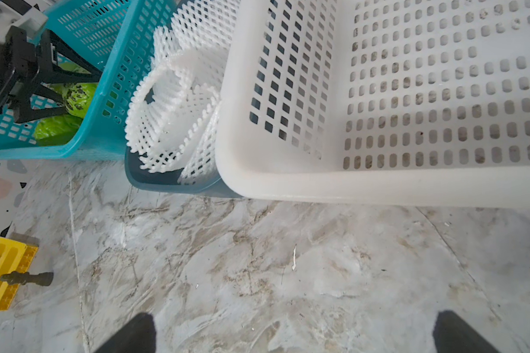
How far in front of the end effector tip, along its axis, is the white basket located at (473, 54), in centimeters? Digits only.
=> 17.0
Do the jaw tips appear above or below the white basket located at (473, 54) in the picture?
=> Below.
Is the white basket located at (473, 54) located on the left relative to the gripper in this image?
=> No.
